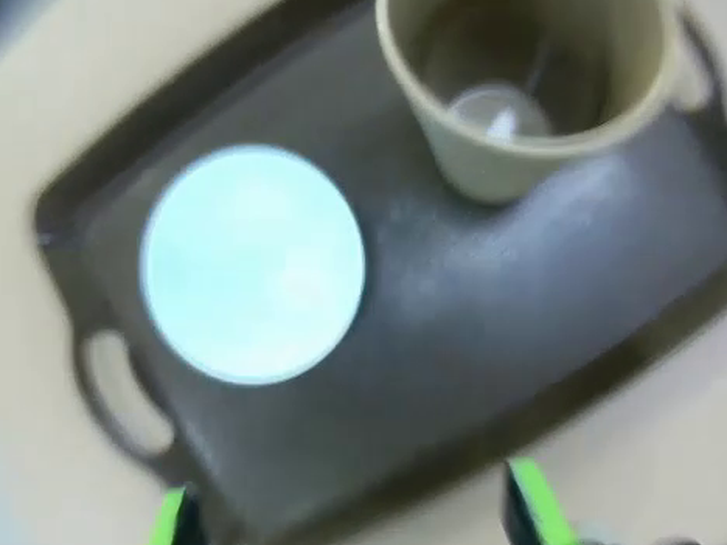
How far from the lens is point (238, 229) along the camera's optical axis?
0.285m

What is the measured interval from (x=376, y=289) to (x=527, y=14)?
0.546 feet

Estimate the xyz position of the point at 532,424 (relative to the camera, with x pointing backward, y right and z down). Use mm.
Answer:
(-282, 90, 80)

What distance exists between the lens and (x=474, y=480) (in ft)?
1.006

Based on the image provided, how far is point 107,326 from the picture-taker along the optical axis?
0.333m

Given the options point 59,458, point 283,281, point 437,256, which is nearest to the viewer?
point 283,281

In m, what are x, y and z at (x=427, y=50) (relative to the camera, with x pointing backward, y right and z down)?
(-0.223, 0.028, -0.093)

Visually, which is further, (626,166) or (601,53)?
(626,166)

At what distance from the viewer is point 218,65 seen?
31.2 centimetres

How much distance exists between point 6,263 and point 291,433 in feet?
0.811

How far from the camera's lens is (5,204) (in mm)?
361

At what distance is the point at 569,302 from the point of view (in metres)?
0.295

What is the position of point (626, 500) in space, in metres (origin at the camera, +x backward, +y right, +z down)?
(-0.292, 0.158, 0.134)

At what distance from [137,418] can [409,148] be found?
23.2cm

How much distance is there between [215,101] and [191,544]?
0.912 ft

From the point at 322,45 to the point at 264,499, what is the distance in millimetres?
277

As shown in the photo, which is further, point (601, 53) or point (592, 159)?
point (592, 159)

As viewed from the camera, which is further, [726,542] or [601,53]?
[726,542]

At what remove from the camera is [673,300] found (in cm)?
28.5

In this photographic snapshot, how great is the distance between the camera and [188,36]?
0.336 metres

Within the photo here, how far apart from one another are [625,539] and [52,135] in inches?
18.40

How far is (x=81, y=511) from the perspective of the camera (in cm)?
34.9

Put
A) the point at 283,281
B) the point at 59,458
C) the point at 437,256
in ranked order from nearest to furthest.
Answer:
the point at 283,281 → the point at 437,256 → the point at 59,458
